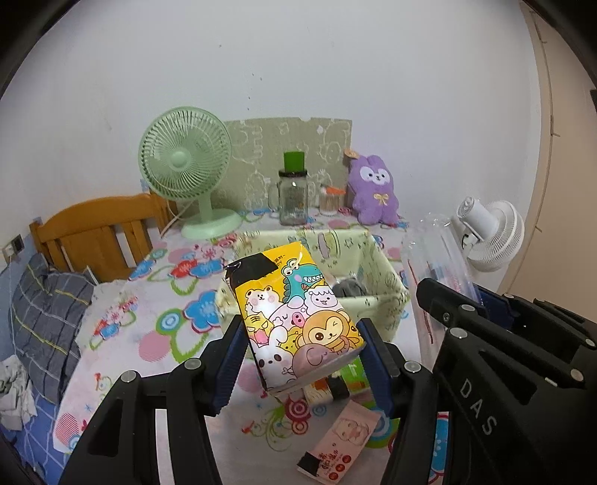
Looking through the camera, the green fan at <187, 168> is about 0.402 meters away.
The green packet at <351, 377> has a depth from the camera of 0.216 meters.
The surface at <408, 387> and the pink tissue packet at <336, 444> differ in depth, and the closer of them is the surface at <408, 387>.
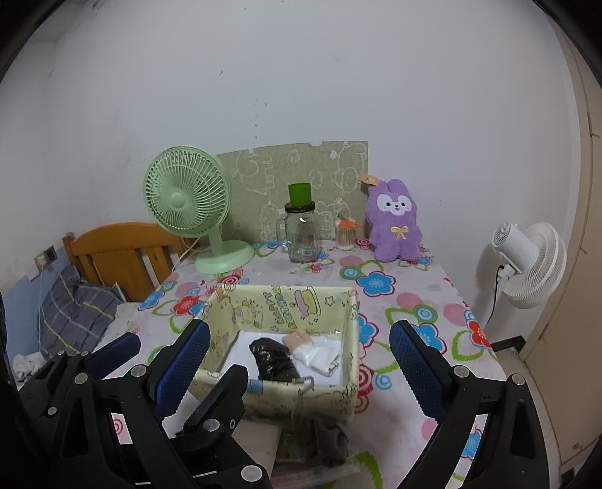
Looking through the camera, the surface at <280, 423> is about 0.200 meters away.
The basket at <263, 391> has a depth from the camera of 0.181 meters.
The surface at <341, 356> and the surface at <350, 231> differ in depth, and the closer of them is the surface at <341, 356>.
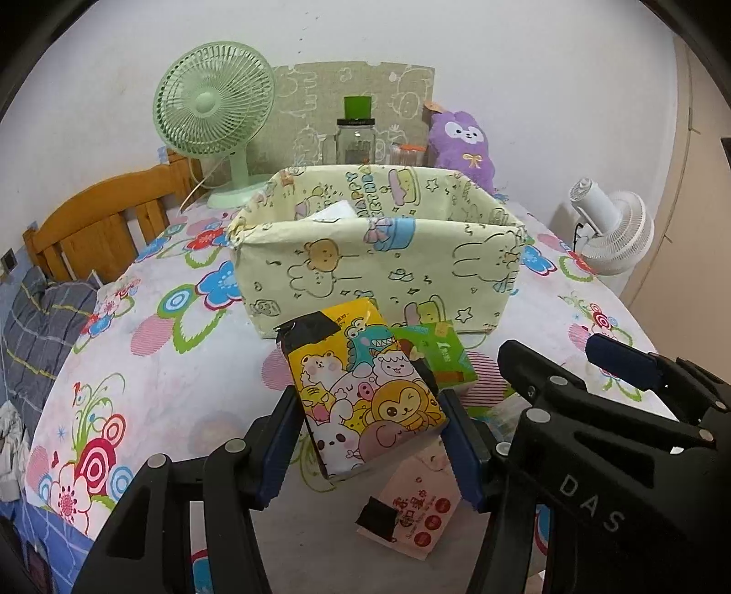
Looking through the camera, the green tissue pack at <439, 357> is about 0.176 meters away.
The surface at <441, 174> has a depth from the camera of 0.265 meters.
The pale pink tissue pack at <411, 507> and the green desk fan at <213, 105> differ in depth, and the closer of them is the pale pink tissue pack.
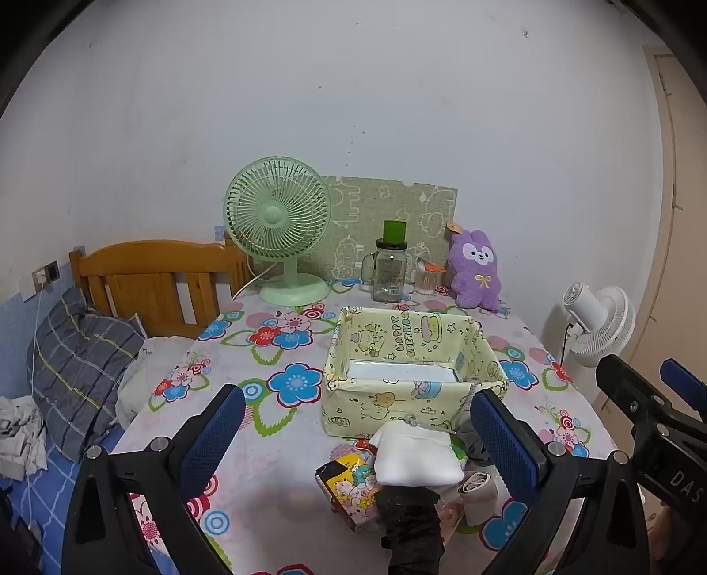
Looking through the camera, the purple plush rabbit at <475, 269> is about 0.625 meters away.
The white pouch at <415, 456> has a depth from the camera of 0.205 meters.
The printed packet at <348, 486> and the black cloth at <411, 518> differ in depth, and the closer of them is the black cloth.
